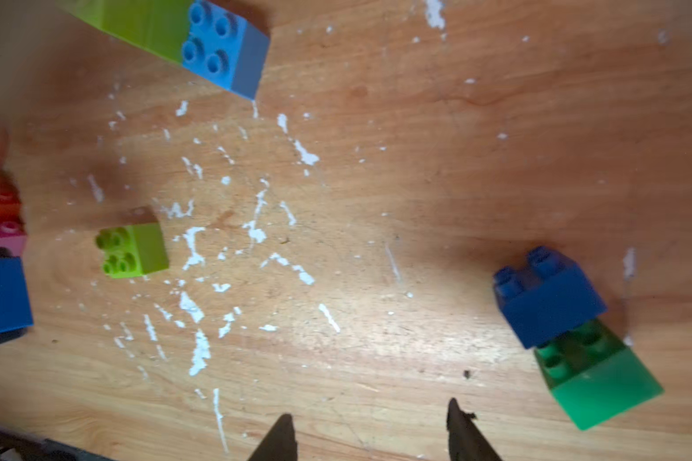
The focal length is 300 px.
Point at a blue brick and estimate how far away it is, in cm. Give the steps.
Position in the image: (548, 300)
Edge pixels: (527, 266), (567, 331)
Size in pixels = √((567 - 527)² + (331 - 266)²) = 76 px
True size ≈ 3.0 cm
Distance from the camera = focal length · true size / size in pixels = 300 · 3.0 / 76 = 11.8 cm
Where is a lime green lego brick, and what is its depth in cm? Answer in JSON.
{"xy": [149, 23], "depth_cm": 14.1}
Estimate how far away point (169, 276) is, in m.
0.215
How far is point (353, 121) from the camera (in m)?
0.155
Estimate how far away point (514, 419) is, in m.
0.157
